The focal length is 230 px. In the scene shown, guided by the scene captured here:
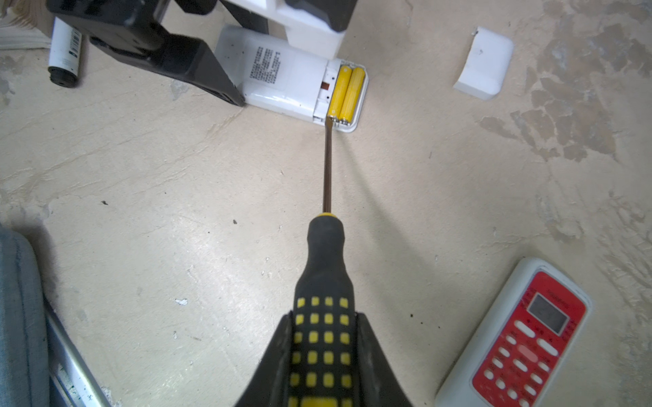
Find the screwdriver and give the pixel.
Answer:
[325, 253]

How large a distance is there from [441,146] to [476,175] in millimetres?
37

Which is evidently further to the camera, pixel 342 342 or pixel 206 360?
pixel 206 360

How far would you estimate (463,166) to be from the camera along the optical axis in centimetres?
19.5

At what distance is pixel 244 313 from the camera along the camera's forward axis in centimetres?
18.0

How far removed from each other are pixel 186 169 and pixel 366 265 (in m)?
0.17

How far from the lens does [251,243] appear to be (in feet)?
0.61

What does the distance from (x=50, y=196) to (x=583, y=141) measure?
0.45m

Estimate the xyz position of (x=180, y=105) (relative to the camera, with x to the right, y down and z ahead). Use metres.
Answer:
(-0.124, -0.078, 0.200)

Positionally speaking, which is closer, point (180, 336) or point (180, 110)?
point (180, 336)

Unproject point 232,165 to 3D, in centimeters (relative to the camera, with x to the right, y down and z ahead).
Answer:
(-7.6, -2.8, 19.4)

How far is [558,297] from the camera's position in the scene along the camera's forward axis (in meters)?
0.17

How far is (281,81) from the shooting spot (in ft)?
0.60

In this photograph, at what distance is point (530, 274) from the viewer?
6.69 inches

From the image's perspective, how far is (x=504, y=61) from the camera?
0.638 feet

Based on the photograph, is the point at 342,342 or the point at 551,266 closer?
the point at 342,342

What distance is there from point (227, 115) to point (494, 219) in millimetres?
240

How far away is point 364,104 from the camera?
0.659ft
